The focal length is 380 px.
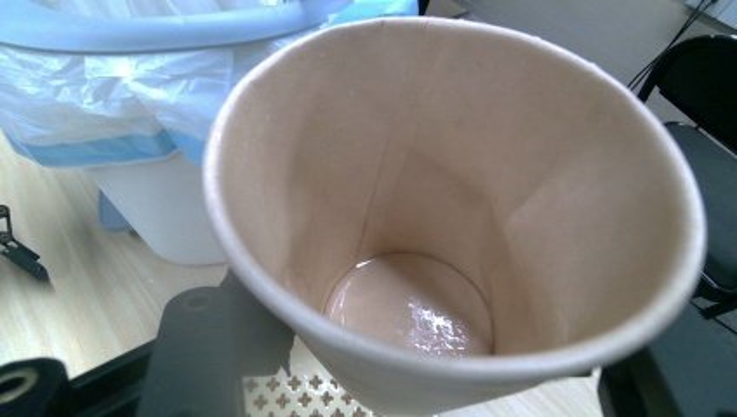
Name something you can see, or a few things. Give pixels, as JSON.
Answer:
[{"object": "cup", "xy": [452, 226]}]

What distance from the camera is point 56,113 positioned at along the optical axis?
0.177 metres

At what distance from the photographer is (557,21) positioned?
4.651ft

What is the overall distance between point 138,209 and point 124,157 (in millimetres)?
77

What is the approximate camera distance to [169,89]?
0.577 ft

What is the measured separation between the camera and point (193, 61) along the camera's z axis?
0.175 meters

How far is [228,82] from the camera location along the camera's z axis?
184 millimetres

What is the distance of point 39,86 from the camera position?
16.6 centimetres

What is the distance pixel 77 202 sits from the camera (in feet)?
1.262

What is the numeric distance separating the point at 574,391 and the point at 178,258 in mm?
382

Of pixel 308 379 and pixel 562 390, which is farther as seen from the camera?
pixel 562 390

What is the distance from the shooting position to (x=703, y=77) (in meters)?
0.657

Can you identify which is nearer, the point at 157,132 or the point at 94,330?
the point at 157,132

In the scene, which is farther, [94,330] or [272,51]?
[94,330]

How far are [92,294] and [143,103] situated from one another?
24.8 cm

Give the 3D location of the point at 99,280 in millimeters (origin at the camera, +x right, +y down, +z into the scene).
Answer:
(-245, 66, 343)

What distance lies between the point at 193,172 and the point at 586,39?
1.574 metres

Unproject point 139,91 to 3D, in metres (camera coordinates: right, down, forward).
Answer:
(-0.104, -0.053, 0.171)
